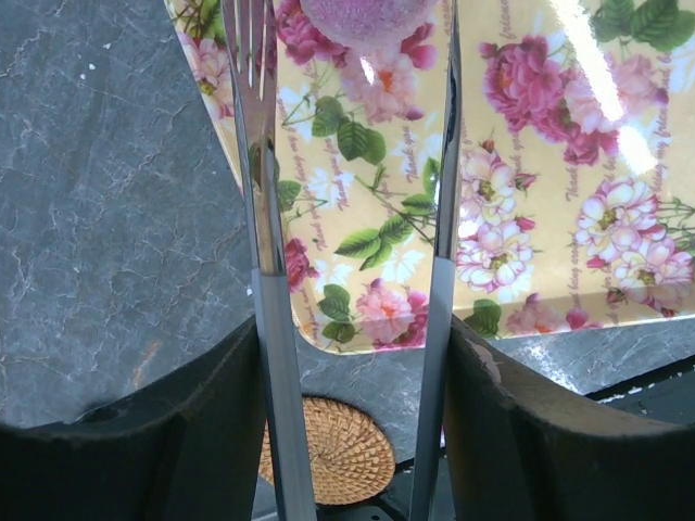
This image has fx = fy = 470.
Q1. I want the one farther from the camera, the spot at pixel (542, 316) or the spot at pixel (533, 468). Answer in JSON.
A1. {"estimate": "spot at pixel (542, 316)"}

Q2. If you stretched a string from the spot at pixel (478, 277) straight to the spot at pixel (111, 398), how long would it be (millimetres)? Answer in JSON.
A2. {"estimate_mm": 271}

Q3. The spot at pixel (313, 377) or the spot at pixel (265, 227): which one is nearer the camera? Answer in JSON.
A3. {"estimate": "spot at pixel (265, 227)"}

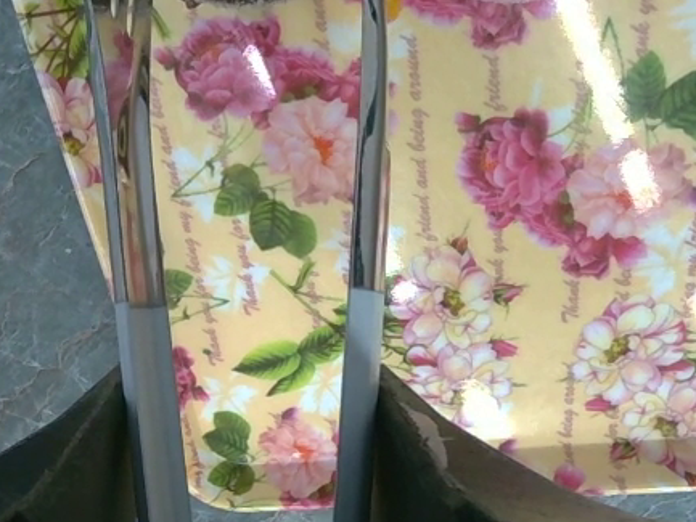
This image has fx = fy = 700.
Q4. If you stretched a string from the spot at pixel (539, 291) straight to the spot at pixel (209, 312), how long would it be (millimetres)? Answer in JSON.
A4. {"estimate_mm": 107}

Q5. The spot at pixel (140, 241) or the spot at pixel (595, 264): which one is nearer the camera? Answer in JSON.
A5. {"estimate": "spot at pixel (140, 241)"}

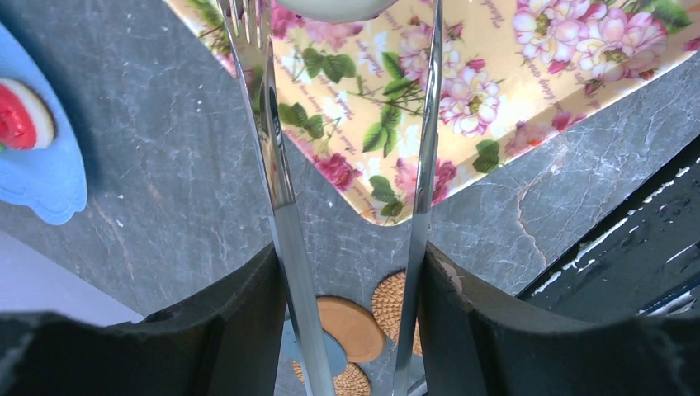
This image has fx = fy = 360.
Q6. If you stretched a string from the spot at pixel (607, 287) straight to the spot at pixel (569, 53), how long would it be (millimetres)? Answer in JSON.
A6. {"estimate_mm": 161}

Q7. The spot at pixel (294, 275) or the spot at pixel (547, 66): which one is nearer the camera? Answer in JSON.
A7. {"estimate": "spot at pixel (294, 275)"}

